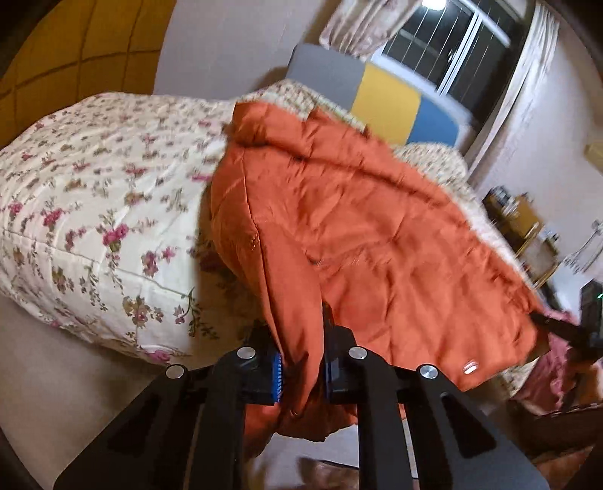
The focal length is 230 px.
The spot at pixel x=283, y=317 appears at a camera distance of 9 cm.
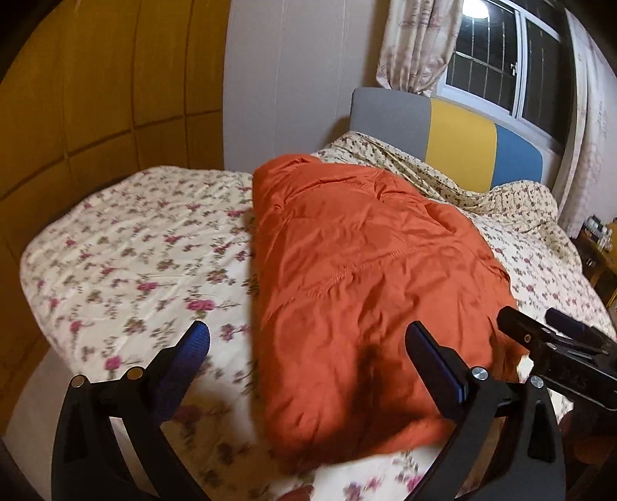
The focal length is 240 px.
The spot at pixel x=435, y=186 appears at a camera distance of 93 cm.
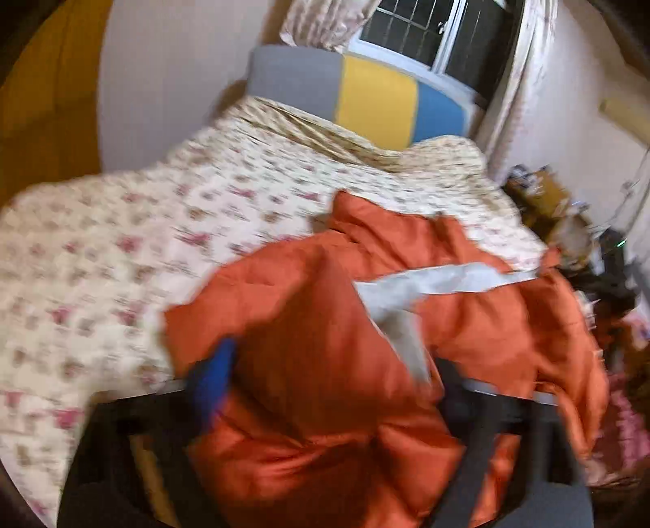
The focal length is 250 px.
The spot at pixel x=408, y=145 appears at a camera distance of 103 cm.
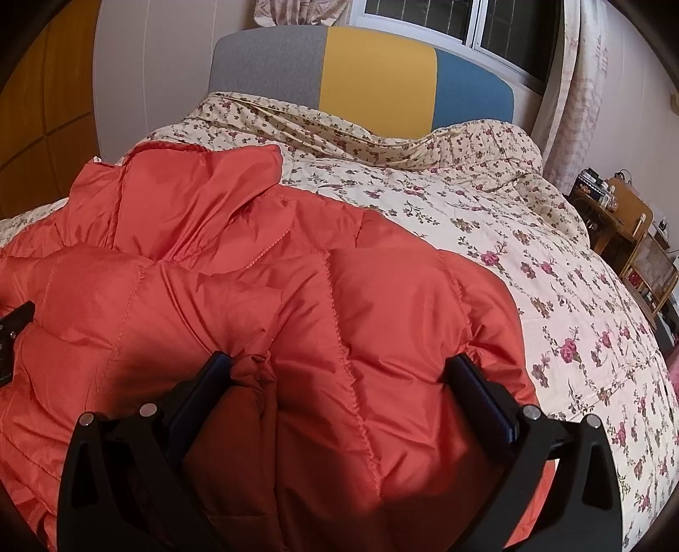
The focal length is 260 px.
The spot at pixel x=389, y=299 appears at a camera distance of 12 cm.
